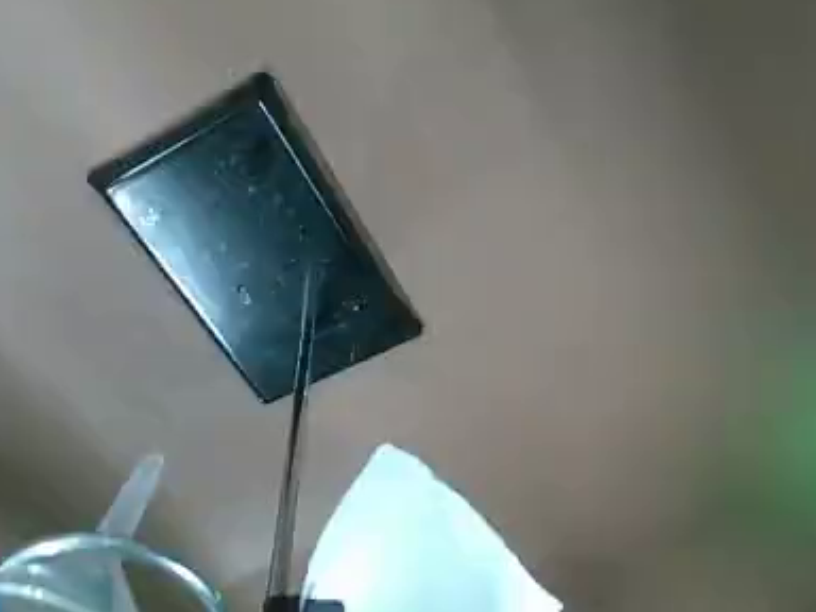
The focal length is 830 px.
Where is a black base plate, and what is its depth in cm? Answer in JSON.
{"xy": [230, 196], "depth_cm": 51.8}
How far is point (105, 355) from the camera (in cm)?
59.9
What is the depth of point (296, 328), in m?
0.572
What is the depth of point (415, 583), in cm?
17.0
